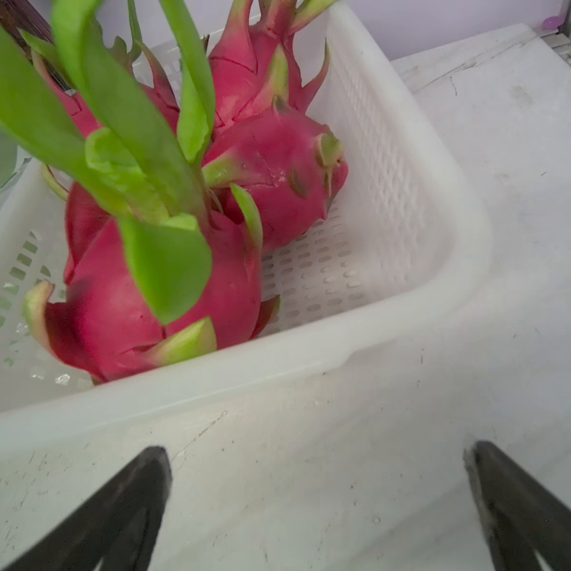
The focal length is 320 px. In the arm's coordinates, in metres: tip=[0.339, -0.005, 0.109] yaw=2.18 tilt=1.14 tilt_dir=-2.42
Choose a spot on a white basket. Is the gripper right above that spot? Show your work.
White basket: pixel (340, 284)
Going straight down, the gripper lands at: (359, 500)
Offset right in the image ≈ -0.003 m
Offset up in the image ≈ 0.127 m
Image right, in the arm's axes = (cos(yaw), sin(yaw)) = (cos(2.18), sin(2.18)) = (-0.572, 0.820)
Image up, in the arm's axes = (-sin(yaw), cos(yaw)) = (-0.820, -0.572)
Move = offset right × image right + offset up × image up = -0.003 × (-0.572, 0.820) + 0.127 × (-0.820, -0.572) = (-0.102, -0.075) m
Goal = tip + move = (0.339, -0.005) + (-0.102, -0.075) = (0.237, -0.080) m
Length of the move = √((-0.102)² + (-0.075)²) = 0.127 m
Lined up (within 0.02 m)? 0.127 ≥ 0.02, so no
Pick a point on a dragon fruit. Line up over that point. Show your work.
Dragon fruit: pixel (241, 54)
Going straight down, the gripper lands at: (359, 500)
Offset right in the image ≈ -0.055 m
Offset up in the image ≈ 0.265 m
Image right, in the arm's axes = (cos(yaw), sin(yaw)) = (cos(2.18), sin(2.18)) = (-0.572, 0.820)
Image up, in the arm's axes = (-sin(yaw), cos(yaw)) = (-0.820, -0.572)
Move = offset right × image right + offset up × image up = -0.055 × (-0.572, 0.820) + 0.265 × (-0.820, -0.572) = (-0.186, -0.197) m
Goal = tip + move = (0.339, -0.005) + (-0.186, -0.197) = (0.153, -0.202) m
Length of the move = √((-0.186)² + (-0.197)²) = 0.271 m
Lined up already (within 0.02 m)? 0.271 ≥ 0.02, so no
